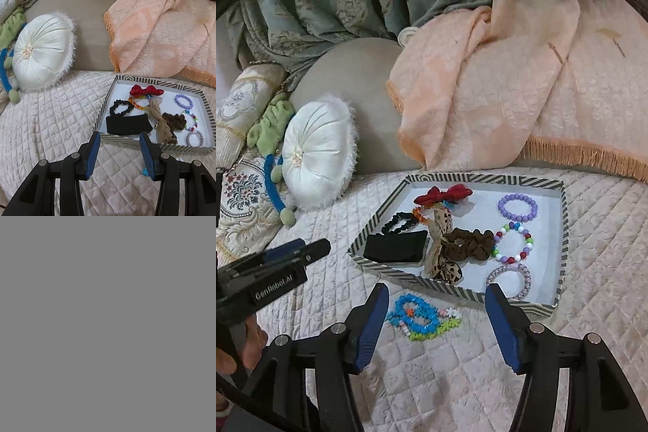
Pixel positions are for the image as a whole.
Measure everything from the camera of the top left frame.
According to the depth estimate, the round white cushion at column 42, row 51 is 0.348m from the camera.
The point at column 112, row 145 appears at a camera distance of 0.253m.
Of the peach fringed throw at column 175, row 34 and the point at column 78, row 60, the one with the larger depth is the point at column 78, row 60.
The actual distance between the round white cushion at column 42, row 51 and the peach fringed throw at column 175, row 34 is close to 0.514m.
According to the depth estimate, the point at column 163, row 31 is 0.313m from the camera.
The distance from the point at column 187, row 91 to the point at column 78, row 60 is 0.505m.
